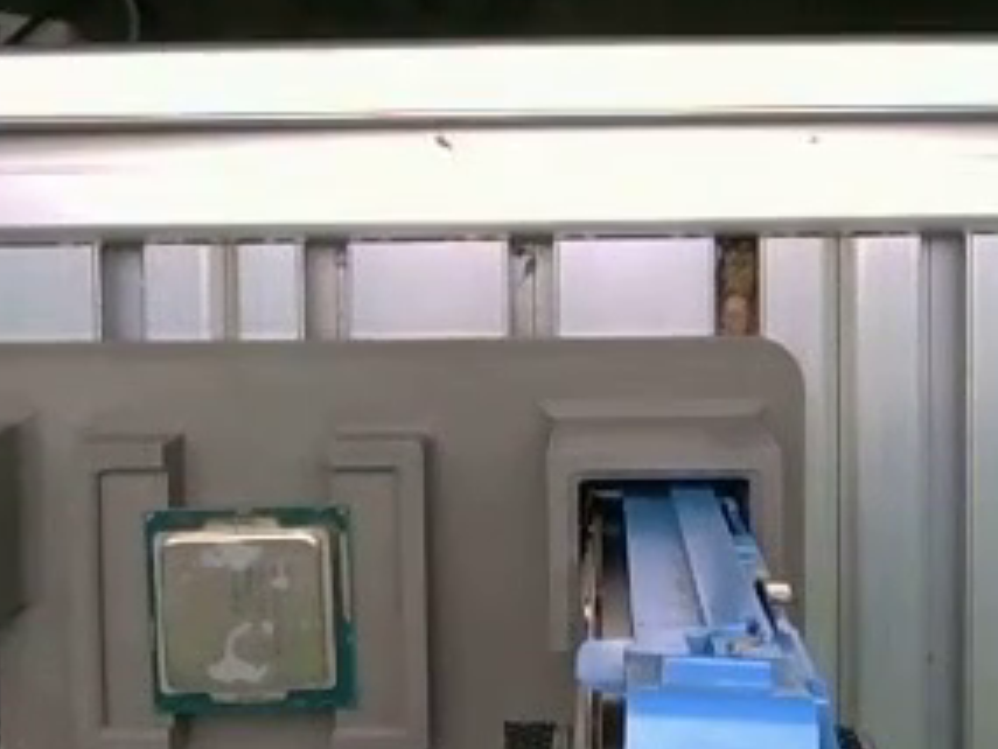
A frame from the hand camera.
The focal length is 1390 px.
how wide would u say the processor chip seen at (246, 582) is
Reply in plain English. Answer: The processor chip seen at (246, 582) measures 0.035 m across.
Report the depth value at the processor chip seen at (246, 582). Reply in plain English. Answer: Looking through the camera, the processor chip seen at (246, 582) is about 0.249 m away.
